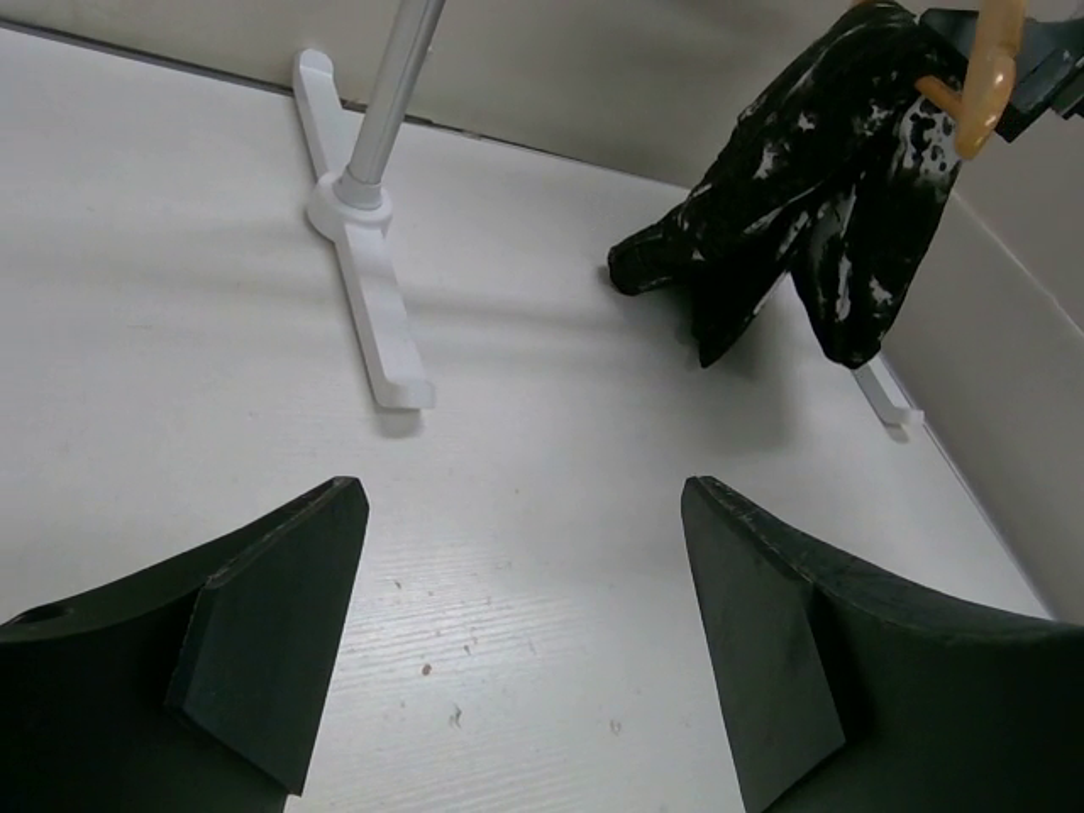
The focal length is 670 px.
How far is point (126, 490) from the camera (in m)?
0.32
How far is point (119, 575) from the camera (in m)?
0.30
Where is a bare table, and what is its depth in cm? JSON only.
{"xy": [542, 559], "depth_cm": 40.0}
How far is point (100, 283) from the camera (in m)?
0.38
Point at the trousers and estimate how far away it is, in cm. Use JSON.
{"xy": [815, 204], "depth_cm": 49.4}
